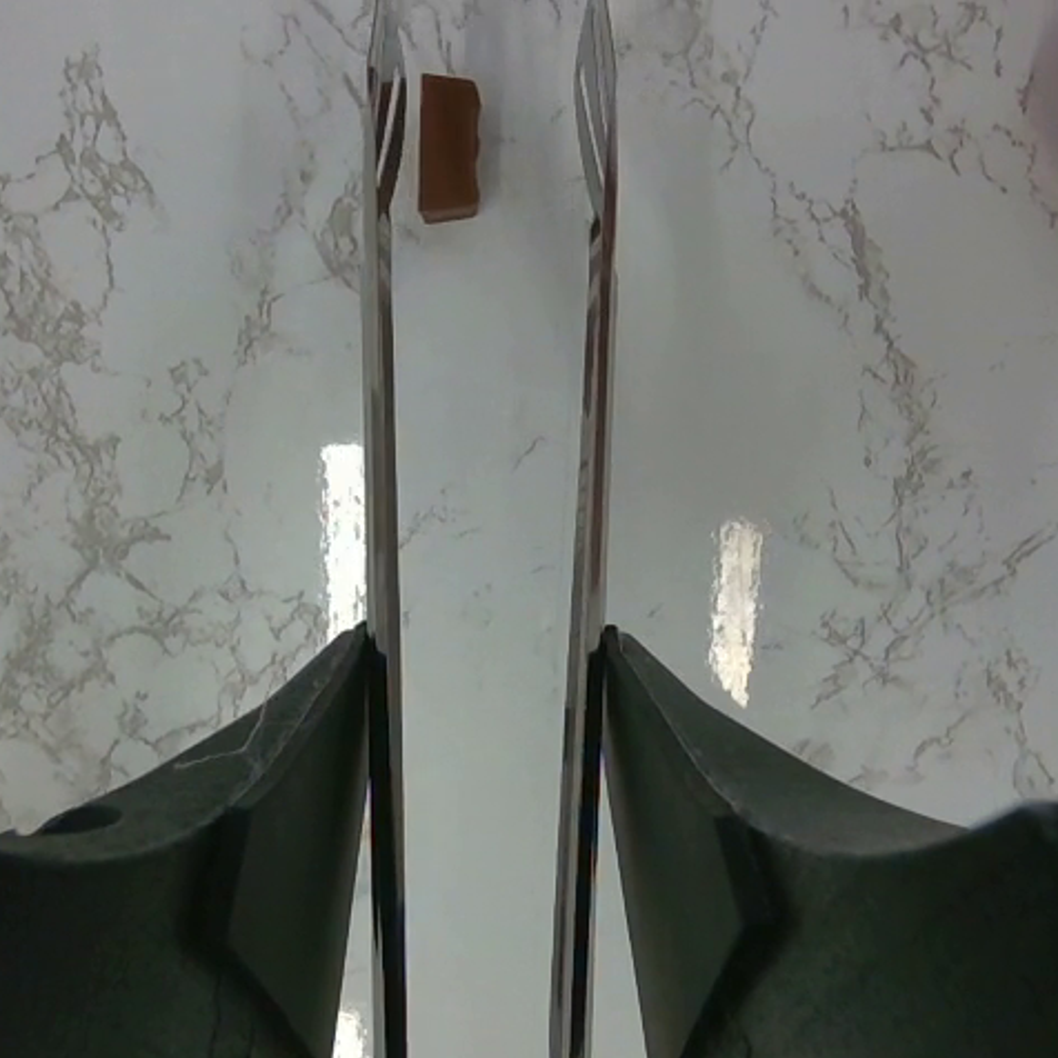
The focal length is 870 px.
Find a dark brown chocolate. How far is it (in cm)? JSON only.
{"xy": [447, 98], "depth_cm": 24.2}
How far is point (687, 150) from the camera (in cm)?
24.4
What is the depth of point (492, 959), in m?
0.291
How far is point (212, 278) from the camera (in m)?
0.264
